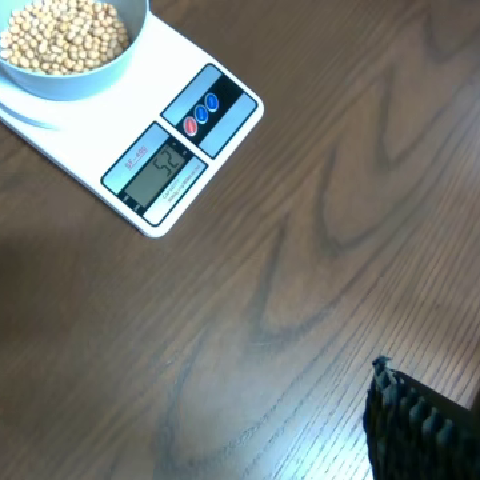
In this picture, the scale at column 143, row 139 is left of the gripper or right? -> Left
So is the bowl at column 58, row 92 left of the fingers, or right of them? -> Left
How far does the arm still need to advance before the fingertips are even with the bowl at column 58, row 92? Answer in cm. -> 23.9 cm
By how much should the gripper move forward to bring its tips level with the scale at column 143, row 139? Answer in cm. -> 26.4 cm
